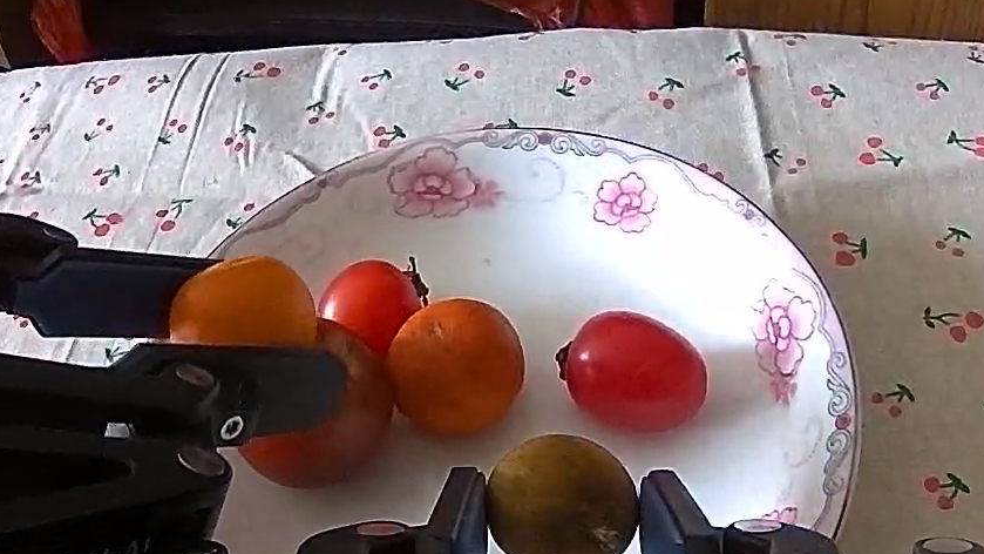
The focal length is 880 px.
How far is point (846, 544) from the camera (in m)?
0.201
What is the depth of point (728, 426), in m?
0.214
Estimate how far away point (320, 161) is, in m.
0.301
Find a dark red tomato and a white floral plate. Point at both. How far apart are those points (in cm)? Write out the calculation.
Dark red tomato: pixel (631, 371), depth ≈ 20.7 cm
White floral plate: pixel (554, 228), depth ≈ 26.0 cm
Offset across the image ≈ 4.2 cm
Depth offset = 26.0 - 20.7 = 5.3 cm
Straight-line distance = √(offset across the image² + depth offset²) = √(4.2² + 5.3²) = 6.8 cm
